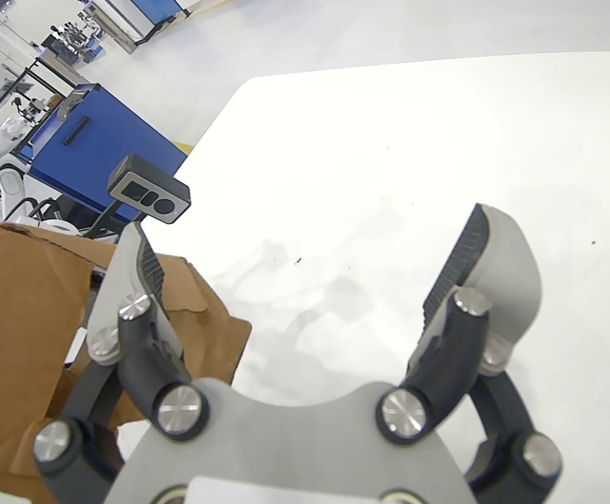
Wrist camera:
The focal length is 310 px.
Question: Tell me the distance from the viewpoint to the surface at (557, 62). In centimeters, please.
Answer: ~37.6 cm.

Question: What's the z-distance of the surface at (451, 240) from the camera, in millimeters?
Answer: ~346 mm.

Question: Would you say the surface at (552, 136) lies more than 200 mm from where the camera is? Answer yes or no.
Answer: Yes.

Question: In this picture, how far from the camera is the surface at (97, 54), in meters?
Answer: ~4.548 m.

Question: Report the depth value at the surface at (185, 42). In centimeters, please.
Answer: ~360.3 cm.

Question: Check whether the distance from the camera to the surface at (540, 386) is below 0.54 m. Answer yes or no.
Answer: Yes.

